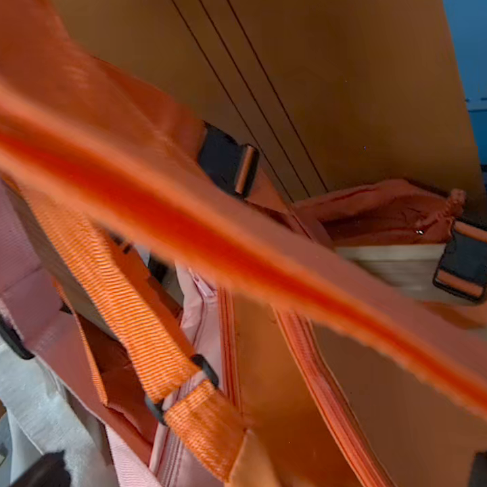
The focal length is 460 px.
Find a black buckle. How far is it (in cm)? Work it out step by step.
Pixel: (461, 276)
Opposite edges: (456, 296), (482, 226)
Apparent size = √((482 − 456)² + (296 − 226)²) = 75 px
Actual size ≈ 6.1 cm
Distance = focal length × actual size / apparent size = 460 × 6.1 / 75 = 37.4 cm
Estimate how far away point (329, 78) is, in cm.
46.6
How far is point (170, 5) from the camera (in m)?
0.500
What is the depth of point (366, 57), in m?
0.425
